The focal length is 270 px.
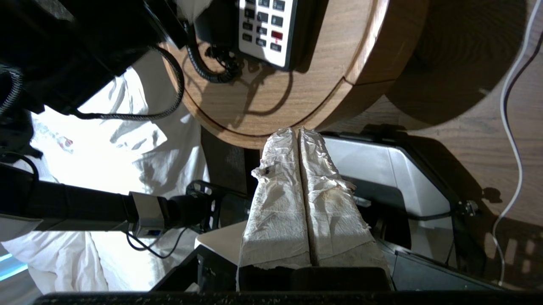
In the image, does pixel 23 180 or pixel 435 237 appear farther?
pixel 435 237

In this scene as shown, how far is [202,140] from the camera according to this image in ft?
3.104

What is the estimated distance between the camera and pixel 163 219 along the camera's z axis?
0.622 metres

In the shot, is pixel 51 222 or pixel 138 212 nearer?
pixel 51 222

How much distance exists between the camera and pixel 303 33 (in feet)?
0.952

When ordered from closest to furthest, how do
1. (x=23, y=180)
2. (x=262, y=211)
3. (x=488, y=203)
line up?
(x=262, y=211) < (x=23, y=180) < (x=488, y=203)

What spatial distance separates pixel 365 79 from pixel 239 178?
35.14 inches

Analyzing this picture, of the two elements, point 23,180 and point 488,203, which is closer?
point 23,180

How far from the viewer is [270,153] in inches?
4.18

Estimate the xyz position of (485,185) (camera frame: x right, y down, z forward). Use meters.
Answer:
(0.575, 0.085, 0.730)

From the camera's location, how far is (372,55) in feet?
0.889

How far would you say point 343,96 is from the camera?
29.1cm

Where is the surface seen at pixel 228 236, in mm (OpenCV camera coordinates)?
(-74, 133, 441)

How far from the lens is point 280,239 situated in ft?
0.252

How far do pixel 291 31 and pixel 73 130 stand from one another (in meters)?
0.773

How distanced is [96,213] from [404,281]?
545mm

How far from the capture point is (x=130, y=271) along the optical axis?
1012 mm

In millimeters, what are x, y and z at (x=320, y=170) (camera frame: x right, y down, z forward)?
(17, 6, 98)

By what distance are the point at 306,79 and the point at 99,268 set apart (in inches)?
52.77

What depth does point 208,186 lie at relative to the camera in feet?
2.471

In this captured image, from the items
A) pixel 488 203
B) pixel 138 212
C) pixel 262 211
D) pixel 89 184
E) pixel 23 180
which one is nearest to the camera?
pixel 262 211

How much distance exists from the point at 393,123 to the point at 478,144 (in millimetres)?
223

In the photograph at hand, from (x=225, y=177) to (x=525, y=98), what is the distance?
3.032 feet
